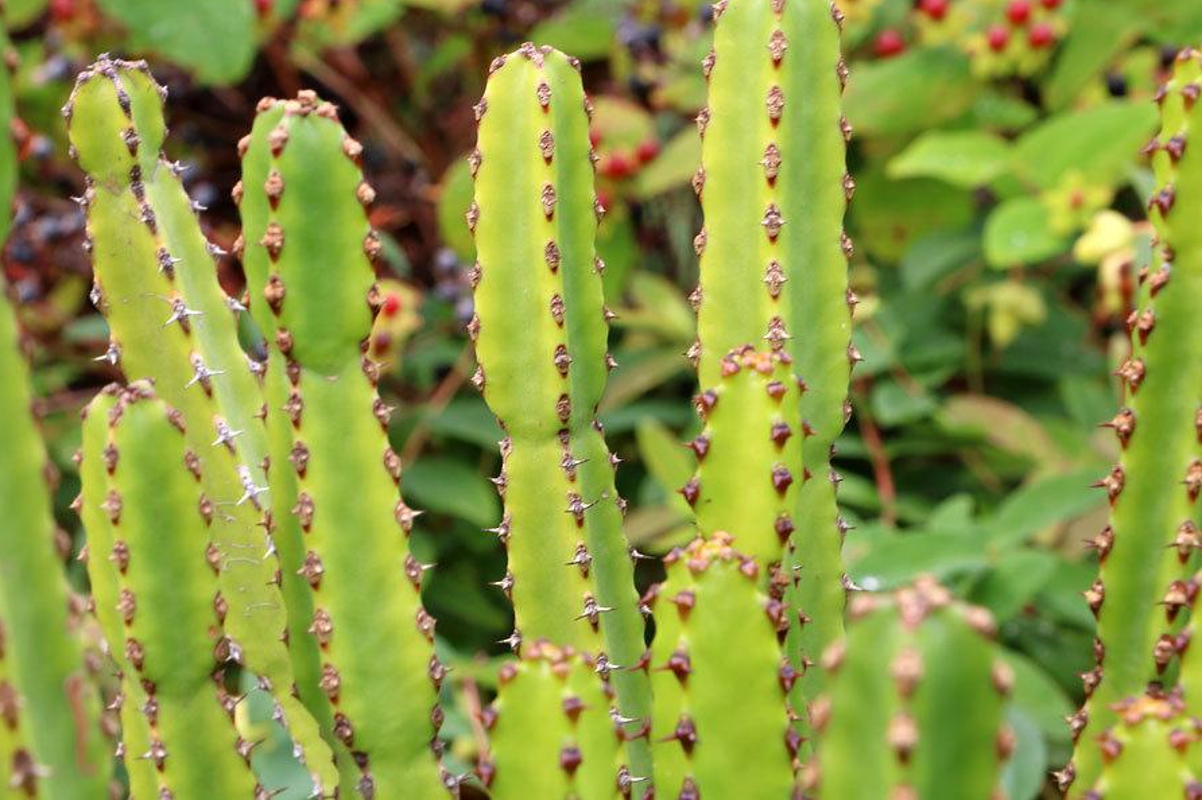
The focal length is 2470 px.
### the green leaf located at x=1086, y=143 how wide
(Unit: cm) Round it. Say it as you would aloud.
Four centimetres

### How big is the green leaf located at x=1086, y=143 along its longest side, in cm? Round it. Say it as you would aloud.
Eight centimetres

### which one closer to camera, the green leaf located at x=1086, y=143 or the cactus rib located at x=549, y=368?
The cactus rib

### distance from camera to the brown twig located at x=880, y=468, in cm? Round it. Say it as you would aloud.
One hundred forty centimetres

